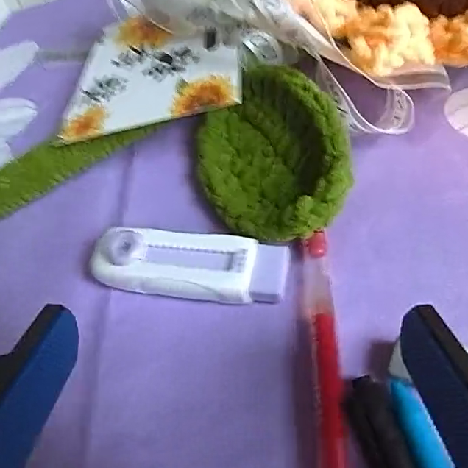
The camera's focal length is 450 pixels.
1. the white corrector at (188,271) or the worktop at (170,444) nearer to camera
The worktop
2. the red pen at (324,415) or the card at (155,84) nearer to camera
The red pen
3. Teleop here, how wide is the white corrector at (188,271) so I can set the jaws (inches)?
~1.0in
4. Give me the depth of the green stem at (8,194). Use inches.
~7.9in
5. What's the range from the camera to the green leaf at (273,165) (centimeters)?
~18.6cm
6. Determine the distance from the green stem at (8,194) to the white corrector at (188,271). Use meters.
~0.108m
